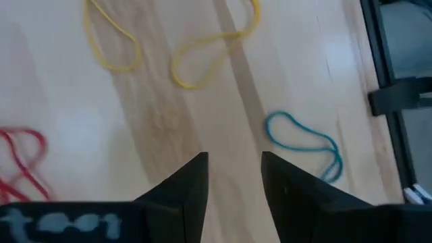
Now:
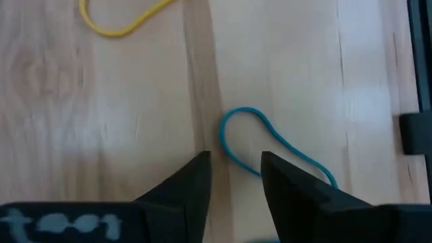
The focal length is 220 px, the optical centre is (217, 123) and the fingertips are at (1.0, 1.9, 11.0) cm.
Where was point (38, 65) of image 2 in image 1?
[158, 114]
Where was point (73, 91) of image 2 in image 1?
[181, 125]
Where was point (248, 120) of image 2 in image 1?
[281, 118]
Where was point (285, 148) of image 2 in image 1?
[304, 130]
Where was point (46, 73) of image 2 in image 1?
[163, 118]
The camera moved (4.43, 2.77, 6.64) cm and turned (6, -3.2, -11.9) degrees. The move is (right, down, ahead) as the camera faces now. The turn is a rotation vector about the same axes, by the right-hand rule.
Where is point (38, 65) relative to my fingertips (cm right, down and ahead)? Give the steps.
In image 1: (158, 114)
Lens distortion: small
Corrected for the turn = (158, 114) rotated by (-6, 3.2, 11.9) degrees = (172, 126)
Shift in x = 172 − 38 = 134 px
Pixels from centre = 172 − 217 = -45 px
Depth = (focal length × move right − pixels from centre × move ahead) ÷ shift = (220 × 4.43 − (-45) × 6.64) ÷ 134 = (974.6 − (-298.8)) ÷ 134 = 1273.4 ÷ 134 = 9.5 cm
Right of the camera = (x − centre x) × depth ÷ focal length = (38 − 217) × 9.5 ÷ 220 = -7.7 cm
Down from the camera = (y − centre y) × depth ÷ focal length = (65 − 123) × 9.5 ÷ 220 = -2.5 cm
Offset = (right, down, depth) − fingertips = (-7.7, -2.5, 9.5) − (1.0, 1.9, 11.0) = (-8.7, -4.4, -1.5) cm
Between the fingers? no
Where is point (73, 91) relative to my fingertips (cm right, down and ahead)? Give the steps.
In image 1: (181, 125)
Lens distortion: small
Corrected for the turn = (181, 125) rotated by (-6, 3.2, 11.9) degrees = (191, 142)
Shift in x = 191 − 73 = 118 px
Pixels from centre = 191 − 217 = -26 px
Depth = (focal length × move right − pixels from centre × move ahead) ÷ shift = (220 × 4.43 − (-26) × 6.64) ÷ 118 = (974.6 − (-172.64)) ÷ 118 = 1147.24 ÷ 118 = 9.7 cm
Right of the camera = (x − centre x) × depth ÷ focal length = (73 − 217) × 9.7 ÷ 220 = -6.3 cm
Down from the camera = (y − centre y) × depth ÷ focal length = (91 − 123) × 9.7 ÷ 220 = -1.4 cm
Offset = (right, down, depth) − fingertips = (-6.3, -1.4, 9.7) − (1.0, 1.9, 11.0) = (-7.3, -3.3, -1.3) cm
Between the fingers? no
